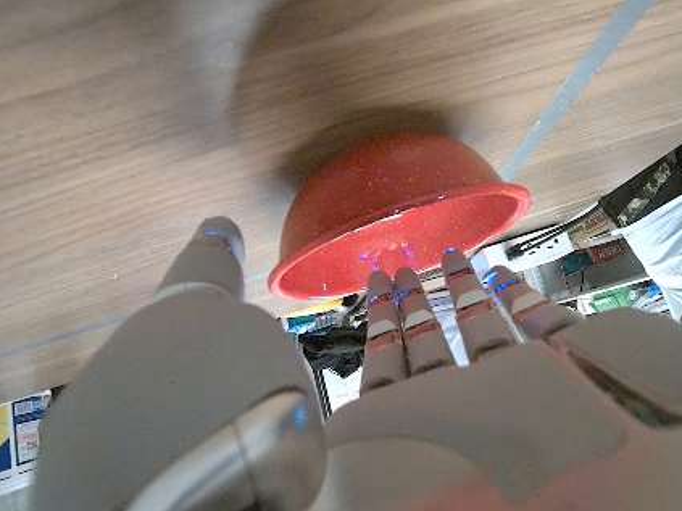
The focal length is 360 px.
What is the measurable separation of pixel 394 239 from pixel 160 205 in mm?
168

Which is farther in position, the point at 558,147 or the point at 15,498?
the point at 15,498

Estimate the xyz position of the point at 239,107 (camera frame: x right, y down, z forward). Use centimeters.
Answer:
(-4.1, -5.5, 15.2)

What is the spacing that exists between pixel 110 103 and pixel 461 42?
0.137 meters

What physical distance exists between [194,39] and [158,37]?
1.0 centimetres

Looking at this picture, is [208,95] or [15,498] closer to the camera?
[208,95]

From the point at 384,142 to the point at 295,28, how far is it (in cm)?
6.6

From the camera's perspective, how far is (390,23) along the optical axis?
13.4cm

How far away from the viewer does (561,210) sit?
48.2 cm

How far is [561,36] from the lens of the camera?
0.164 m

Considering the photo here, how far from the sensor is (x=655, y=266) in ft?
3.726

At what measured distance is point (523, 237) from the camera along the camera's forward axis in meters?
0.548

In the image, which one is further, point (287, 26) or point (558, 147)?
point (558, 147)

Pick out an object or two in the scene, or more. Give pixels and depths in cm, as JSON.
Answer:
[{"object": "bowl", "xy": [392, 205], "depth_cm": 15.0}]

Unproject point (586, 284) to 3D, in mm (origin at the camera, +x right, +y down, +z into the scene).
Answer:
(1415, 157, 1973)

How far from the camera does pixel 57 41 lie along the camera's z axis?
11.1 centimetres

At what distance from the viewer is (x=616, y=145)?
0.312m

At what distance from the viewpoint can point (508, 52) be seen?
0.163m
